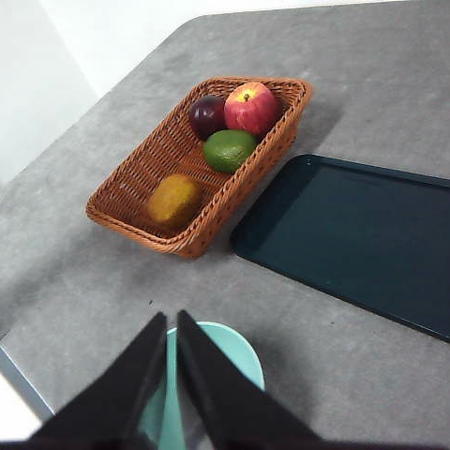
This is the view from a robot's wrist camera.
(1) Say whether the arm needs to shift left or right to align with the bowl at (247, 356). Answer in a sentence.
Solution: For the bowl at (247, 356), it's right.
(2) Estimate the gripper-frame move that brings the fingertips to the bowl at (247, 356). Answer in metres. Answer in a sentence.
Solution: Measured from the fingertips in the end effector's frame, the bowl at (247, 356) lies 0.062 meters to the right, 0.151 meters down and 0.175 meters forward.
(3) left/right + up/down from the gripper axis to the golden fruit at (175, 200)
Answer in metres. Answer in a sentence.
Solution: The gripper should go 0.007 meters to the right and 0.082 meters down.
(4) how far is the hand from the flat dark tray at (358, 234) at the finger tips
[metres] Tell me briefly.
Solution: 0.356 meters away.
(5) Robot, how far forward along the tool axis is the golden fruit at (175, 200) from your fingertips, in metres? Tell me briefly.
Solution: Looks like 0.369 meters.
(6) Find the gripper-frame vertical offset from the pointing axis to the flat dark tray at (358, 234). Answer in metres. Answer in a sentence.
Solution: Go 0.092 meters down.
